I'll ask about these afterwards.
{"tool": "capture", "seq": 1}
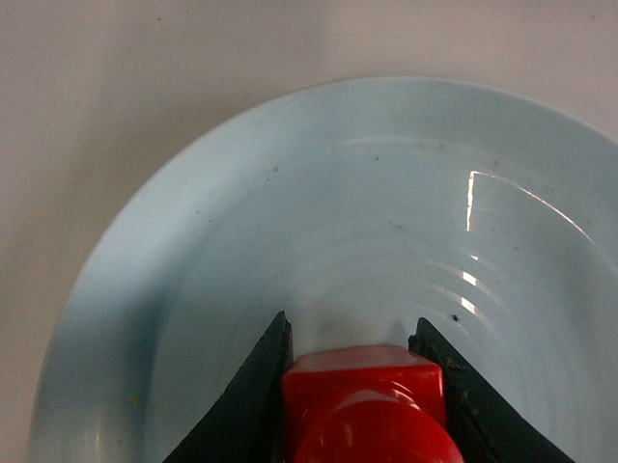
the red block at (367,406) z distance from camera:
6.6 cm
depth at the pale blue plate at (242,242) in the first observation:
11.7 cm
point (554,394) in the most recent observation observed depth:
10.5 cm
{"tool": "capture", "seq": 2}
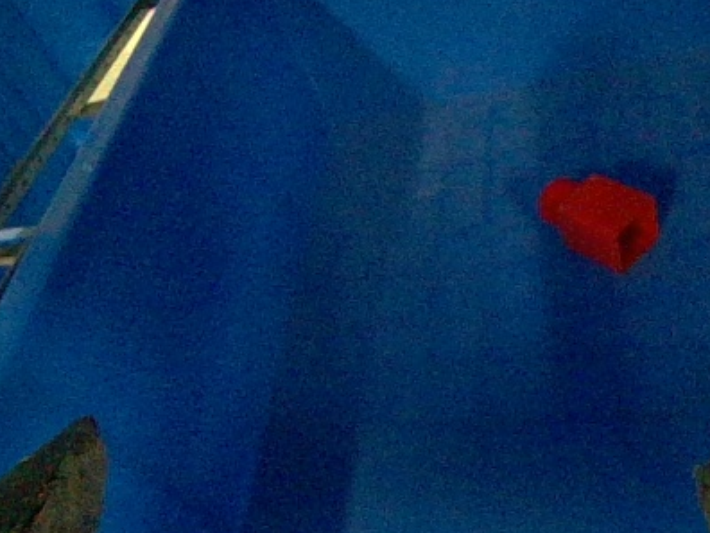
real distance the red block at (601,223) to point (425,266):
10.7 cm
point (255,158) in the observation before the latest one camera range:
11.7 cm
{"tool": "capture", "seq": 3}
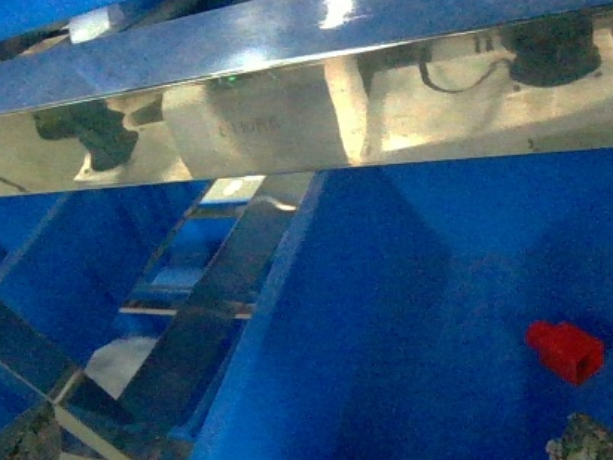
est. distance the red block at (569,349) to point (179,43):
43.1 cm
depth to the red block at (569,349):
50.5 cm
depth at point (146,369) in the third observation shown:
62.5 cm
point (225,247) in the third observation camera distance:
75.8 cm
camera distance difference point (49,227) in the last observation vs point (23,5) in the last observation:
40.5 cm
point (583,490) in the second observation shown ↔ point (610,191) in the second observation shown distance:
15.5 cm
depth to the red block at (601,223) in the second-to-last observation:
36.7 cm
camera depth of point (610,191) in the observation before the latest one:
37.7 cm
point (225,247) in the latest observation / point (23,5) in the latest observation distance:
52.2 cm
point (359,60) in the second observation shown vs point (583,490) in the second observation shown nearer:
point (583,490) in the second observation shown
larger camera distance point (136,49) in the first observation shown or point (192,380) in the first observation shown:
point (136,49) in the first observation shown
